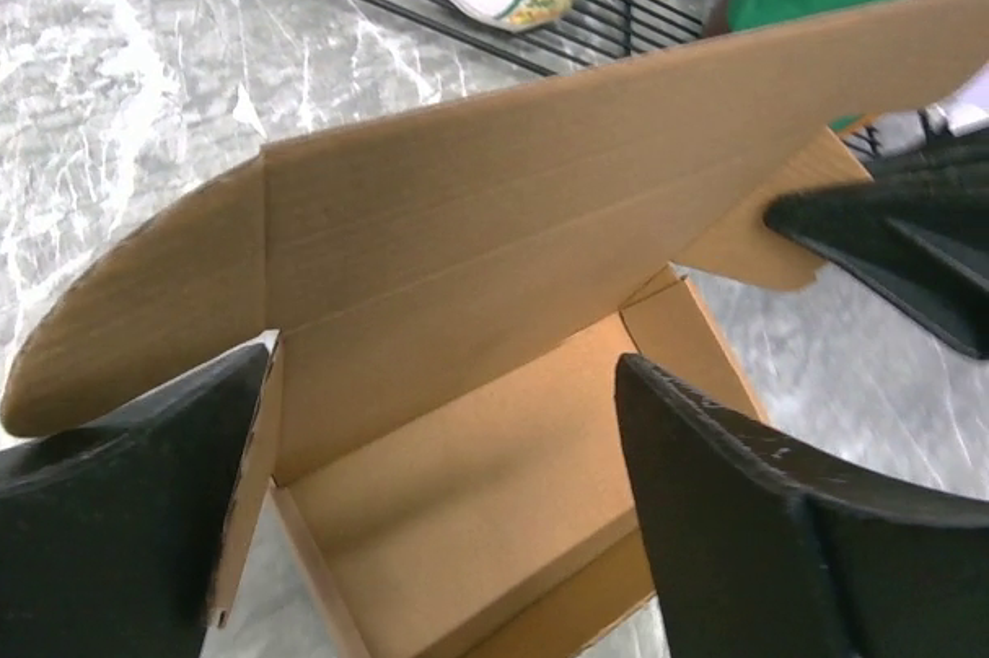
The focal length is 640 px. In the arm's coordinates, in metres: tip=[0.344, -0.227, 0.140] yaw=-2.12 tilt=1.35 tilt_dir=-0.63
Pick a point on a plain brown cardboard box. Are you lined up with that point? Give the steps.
Plain brown cardboard box: at (455, 261)
Spot straight below the gripper: (352, 443)
Error right in the image ~ -0.003 m
Error up in the image ~ 0.019 m
Image right, in the arm's axes = (cos(yaw), sin(yaw)) = (cos(-2.12), sin(-2.12)) = (-0.522, -0.853)
Image up, in the arm's axes = (-sin(yaw), cos(yaw)) = (0.853, -0.522)
Move = error right * image right + error up * image up = -0.003 * (-0.522, -0.853) + 0.019 * (0.853, -0.522) = (0.018, -0.007) m
New position = tip + move = (0.344, -0.227) + (0.018, -0.007) = (0.362, -0.234) m
Length of the move = sqrt(0.018**2 + (-0.007)**2) = 0.019 m
Lined up (within 0.02 m)? 0.019 < 0.02, so yes
